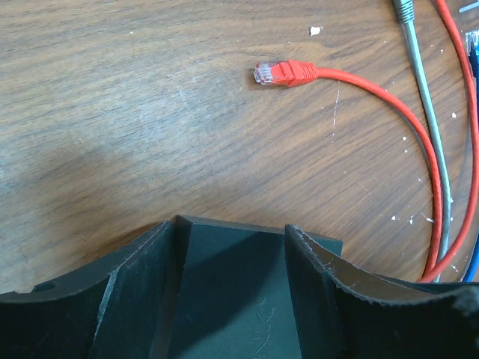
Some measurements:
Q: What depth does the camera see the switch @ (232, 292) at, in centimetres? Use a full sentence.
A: The camera is separated from the switch @ (232, 292) by 14.3 centimetres.
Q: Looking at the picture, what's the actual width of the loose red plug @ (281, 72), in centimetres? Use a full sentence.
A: The real width of the loose red plug @ (281, 72) is roughly 1.4 centimetres.
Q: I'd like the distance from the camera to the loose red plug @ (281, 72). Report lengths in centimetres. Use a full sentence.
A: The loose red plug @ (281, 72) appears at a camera distance of 17.0 centimetres.
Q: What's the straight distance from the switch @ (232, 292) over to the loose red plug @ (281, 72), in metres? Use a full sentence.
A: The estimated distance from the loose red plug @ (281, 72) to the switch @ (232, 292) is 0.124 metres.
